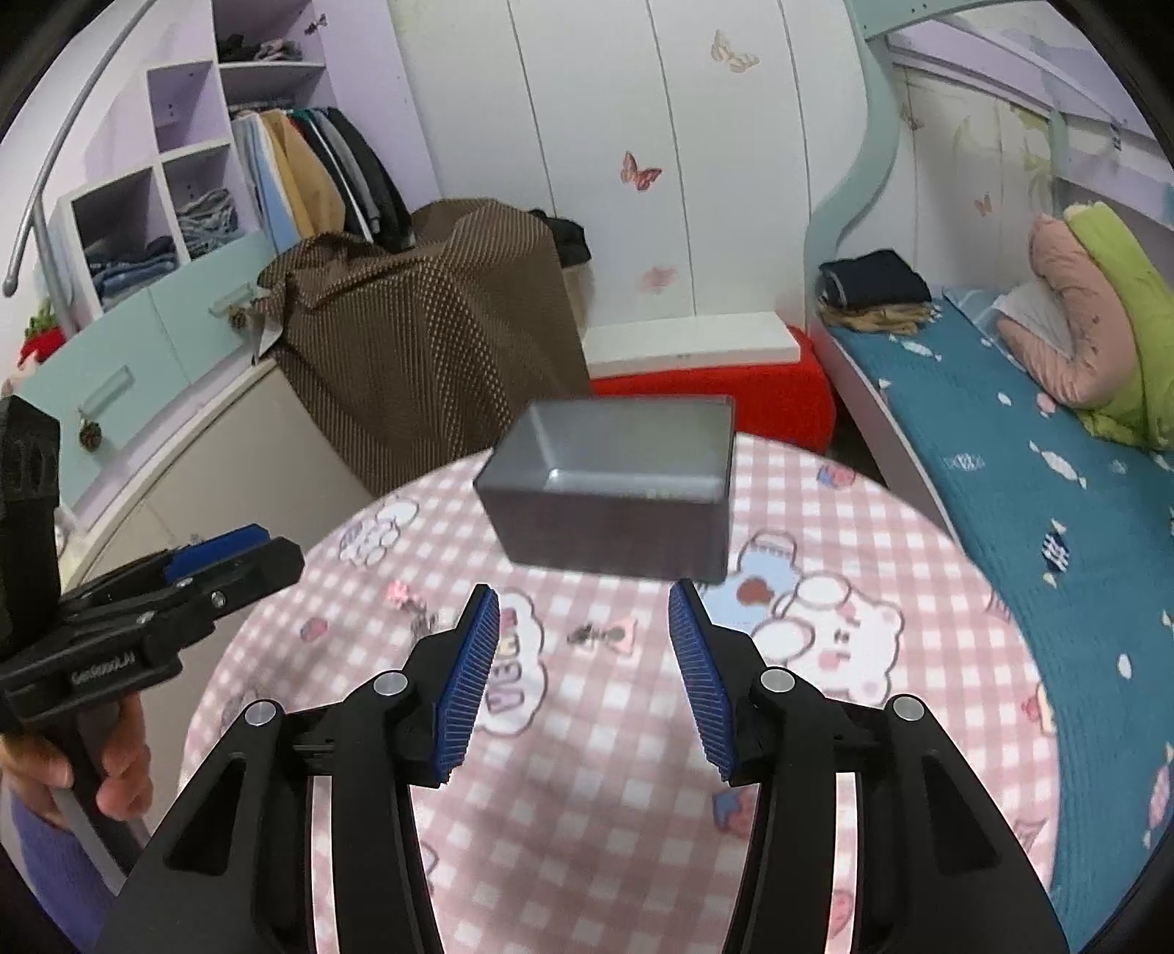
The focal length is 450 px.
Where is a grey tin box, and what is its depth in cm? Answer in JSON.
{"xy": [613, 518], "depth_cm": 23.8}
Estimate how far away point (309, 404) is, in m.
0.892
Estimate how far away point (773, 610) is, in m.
0.230
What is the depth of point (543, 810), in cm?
17.3
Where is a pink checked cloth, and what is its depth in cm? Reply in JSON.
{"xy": [585, 826], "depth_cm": 16.4}
